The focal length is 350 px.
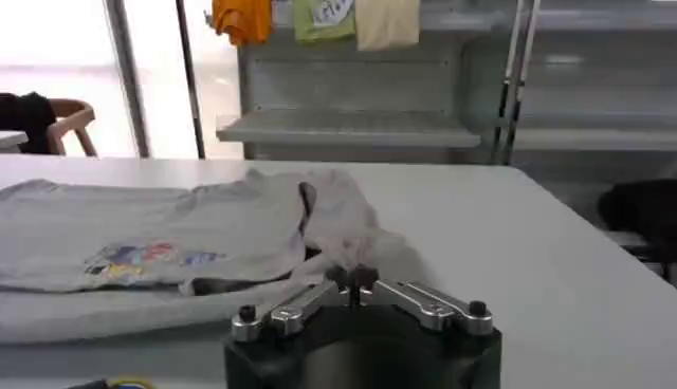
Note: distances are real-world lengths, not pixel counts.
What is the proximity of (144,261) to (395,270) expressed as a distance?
0.835 feet

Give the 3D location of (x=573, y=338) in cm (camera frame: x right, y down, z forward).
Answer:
(18.1, 10.8, 27.2)

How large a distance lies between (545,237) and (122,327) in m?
0.44

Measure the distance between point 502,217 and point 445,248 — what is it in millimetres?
128

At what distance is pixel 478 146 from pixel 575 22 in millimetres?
444

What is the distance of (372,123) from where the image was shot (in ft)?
4.38

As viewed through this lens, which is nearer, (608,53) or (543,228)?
(543,228)

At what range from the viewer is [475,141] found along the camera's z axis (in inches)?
46.49

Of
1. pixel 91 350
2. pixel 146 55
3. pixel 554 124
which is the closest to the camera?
pixel 91 350

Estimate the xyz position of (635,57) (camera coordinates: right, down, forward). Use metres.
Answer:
(1.155, -0.566, 1.368)

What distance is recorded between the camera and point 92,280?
1.062ft

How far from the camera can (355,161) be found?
156.9 cm

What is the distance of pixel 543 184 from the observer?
5.127 ft

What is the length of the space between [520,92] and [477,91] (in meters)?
0.26

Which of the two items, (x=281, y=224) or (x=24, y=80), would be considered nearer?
(x=281, y=224)

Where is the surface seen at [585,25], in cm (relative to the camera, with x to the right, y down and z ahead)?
(72.8, -52.4, 103.7)

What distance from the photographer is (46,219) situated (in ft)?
1.48

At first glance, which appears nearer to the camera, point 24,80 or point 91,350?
point 91,350

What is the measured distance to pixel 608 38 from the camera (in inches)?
53.09

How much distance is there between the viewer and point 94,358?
25.0 centimetres

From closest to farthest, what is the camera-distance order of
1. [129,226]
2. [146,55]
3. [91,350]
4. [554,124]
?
[91,350], [129,226], [554,124], [146,55]

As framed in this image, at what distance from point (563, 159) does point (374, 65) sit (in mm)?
913

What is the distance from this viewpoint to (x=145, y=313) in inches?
10.20
